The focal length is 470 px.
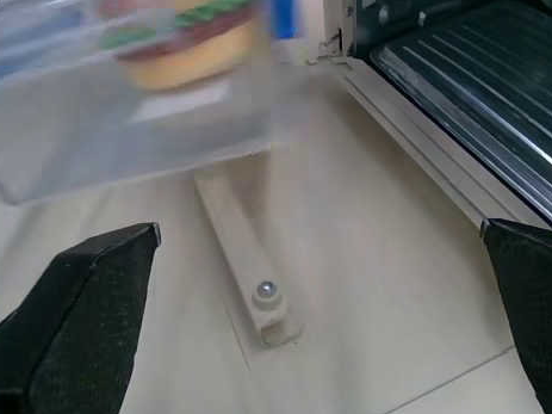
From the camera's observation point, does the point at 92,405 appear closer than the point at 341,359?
Yes

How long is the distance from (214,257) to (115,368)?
0.195 m

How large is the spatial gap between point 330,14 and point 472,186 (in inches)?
6.54

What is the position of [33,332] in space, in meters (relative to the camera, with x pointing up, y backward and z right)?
(-0.016, -0.063, -0.031)

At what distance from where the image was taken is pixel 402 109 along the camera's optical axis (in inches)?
11.58

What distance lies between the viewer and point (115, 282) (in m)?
0.081

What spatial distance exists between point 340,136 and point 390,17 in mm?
97

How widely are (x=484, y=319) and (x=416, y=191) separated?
0.298ft

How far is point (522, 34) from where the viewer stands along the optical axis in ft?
1.088

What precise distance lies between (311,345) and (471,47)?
0.238 meters

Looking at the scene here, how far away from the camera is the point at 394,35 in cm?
35.2

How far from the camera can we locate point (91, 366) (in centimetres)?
7.1

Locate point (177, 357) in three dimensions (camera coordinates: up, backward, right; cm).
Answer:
(-7.4, -23.6, -4.8)

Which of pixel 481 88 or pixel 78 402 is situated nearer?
pixel 78 402

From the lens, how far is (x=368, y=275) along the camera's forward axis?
9.96 inches

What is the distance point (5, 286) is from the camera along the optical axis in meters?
0.284

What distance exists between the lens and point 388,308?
0.782 ft

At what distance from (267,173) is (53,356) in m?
0.261

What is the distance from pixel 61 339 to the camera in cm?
6.3

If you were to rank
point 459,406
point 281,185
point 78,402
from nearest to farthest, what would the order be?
1. point 78,402
2. point 459,406
3. point 281,185

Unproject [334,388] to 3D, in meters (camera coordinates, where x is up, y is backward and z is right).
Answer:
(-0.083, -0.216, 0.027)

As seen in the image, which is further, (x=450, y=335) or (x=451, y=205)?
(x=451, y=205)

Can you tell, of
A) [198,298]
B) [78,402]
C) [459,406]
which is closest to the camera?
[78,402]
